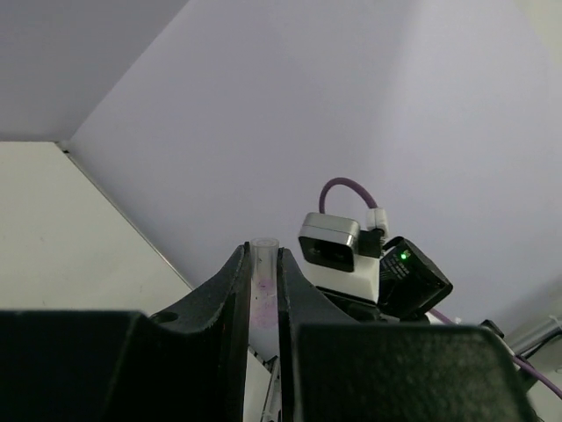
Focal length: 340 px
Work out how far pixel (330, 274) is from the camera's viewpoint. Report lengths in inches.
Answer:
10.6
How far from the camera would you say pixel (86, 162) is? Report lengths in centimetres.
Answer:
79.0
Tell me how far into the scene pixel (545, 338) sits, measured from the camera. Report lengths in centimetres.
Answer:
70.0
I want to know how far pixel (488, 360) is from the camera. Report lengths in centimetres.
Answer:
3.2
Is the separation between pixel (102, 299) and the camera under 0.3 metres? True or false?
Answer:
False.
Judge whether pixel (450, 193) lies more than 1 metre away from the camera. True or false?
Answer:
False.
